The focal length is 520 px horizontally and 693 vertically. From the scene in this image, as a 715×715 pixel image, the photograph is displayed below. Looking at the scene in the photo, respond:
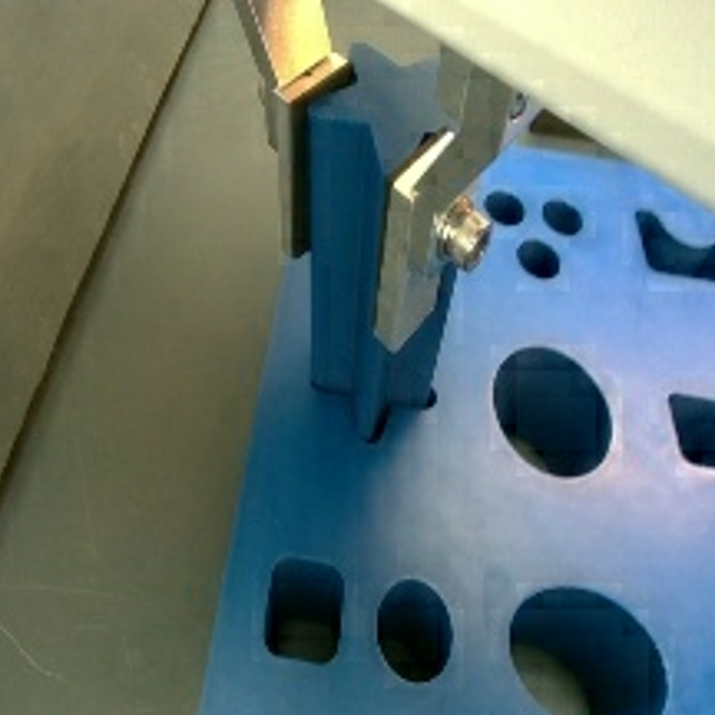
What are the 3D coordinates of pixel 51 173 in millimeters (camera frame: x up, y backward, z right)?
(75, -269, -165)

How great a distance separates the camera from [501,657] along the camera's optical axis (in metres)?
0.16

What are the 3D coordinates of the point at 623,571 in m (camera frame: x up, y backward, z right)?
(-0.052, -0.171, 0.086)

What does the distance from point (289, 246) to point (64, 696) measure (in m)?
0.15

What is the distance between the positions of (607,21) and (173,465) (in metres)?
0.21

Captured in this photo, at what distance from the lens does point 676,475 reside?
188mm

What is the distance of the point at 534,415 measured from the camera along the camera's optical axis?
0.23 meters

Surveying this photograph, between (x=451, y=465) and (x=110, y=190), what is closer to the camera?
(x=451, y=465)

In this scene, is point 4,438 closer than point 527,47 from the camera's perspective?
No

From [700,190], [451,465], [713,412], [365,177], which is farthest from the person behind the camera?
[713,412]

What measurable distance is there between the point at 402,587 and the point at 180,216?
0.22 metres

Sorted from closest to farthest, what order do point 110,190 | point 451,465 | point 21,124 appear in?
point 451,465
point 21,124
point 110,190

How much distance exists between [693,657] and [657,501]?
3.8cm

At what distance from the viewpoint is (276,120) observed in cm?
13.1

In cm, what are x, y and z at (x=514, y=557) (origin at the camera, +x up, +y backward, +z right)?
(-4.9, -17.0, 5.1)

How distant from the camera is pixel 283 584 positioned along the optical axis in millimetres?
172

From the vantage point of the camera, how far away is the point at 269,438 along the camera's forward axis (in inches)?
7.27

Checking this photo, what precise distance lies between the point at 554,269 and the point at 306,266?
0.363ft

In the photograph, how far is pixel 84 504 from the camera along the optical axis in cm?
21.9

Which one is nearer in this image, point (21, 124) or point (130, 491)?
point (130, 491)

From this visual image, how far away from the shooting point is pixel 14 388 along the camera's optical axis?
9.11 inches

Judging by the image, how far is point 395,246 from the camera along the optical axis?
12.2 cm

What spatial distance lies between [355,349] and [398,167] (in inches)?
2.33
